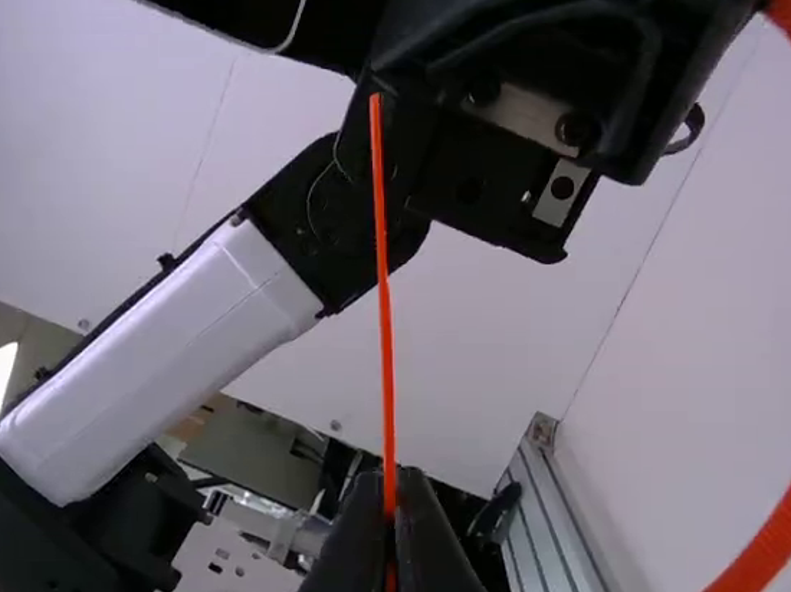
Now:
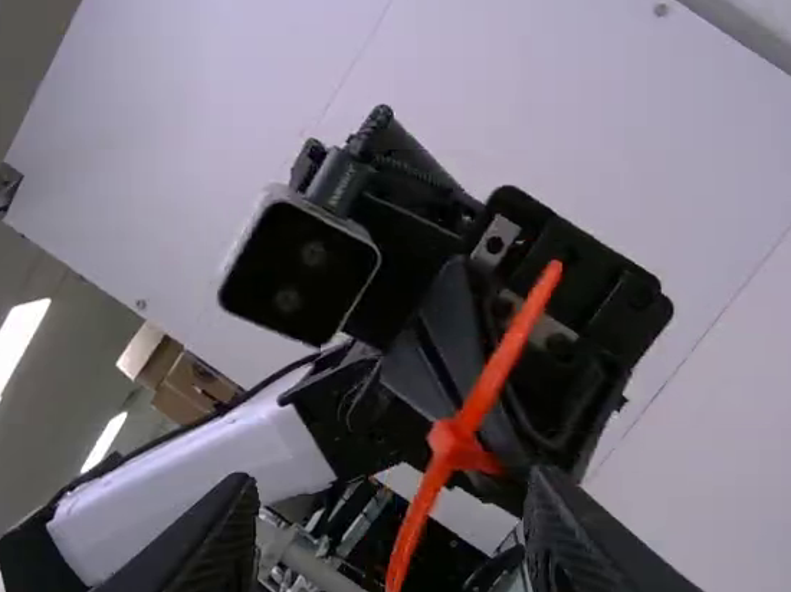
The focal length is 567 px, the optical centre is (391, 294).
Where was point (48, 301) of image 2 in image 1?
[15, 344]
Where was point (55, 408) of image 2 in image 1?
hidden
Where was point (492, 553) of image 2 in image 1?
[490, 496]
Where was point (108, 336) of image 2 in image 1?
hidden
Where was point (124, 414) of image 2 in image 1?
hidden
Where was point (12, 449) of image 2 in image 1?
hidden
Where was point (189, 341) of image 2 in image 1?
hidden
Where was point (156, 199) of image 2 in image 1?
[72, 212]
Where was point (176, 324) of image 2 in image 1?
hidden
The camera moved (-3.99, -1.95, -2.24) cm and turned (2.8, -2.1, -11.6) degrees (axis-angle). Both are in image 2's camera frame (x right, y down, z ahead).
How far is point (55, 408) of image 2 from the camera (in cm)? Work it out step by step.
Match in image 1: hidden, so can't triangulate
Depth by eye ≈ 342.7 cm
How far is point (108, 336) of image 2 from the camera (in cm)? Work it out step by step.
Match in image 1: hidden, so can't triangulate
Depth by eye ≈ 348.1 cm
